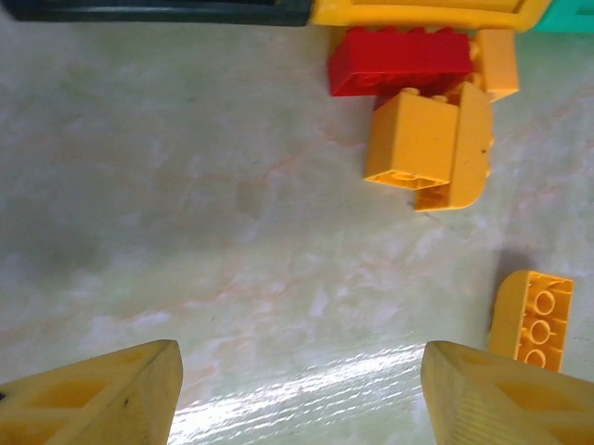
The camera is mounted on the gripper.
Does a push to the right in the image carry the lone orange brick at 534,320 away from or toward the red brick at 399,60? away from
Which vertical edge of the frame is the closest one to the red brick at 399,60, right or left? right
